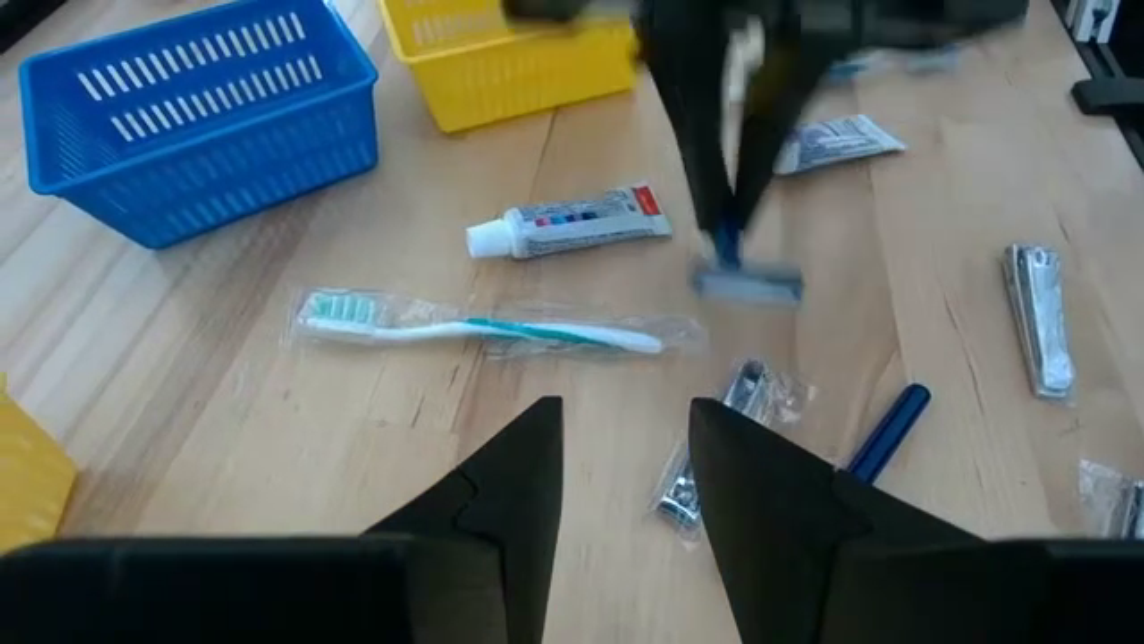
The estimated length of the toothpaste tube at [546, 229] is 10.1 cm.
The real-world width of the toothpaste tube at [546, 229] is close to 2.4 cm.
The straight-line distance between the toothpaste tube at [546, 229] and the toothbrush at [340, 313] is 10.1 cm.
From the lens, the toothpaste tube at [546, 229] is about 27.5 cm away.
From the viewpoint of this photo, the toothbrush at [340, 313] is 25.6 cm away.
